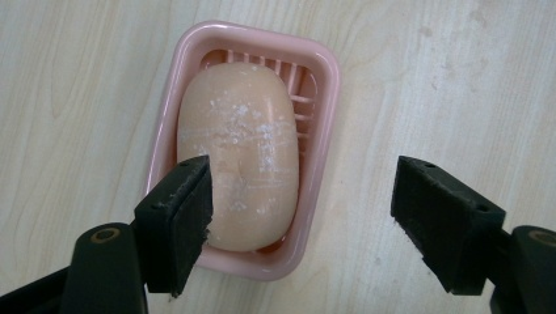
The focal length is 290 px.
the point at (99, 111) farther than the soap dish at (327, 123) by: 3.6cm
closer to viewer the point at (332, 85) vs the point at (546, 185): The point at (332, 85)
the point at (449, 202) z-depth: 7.2cm
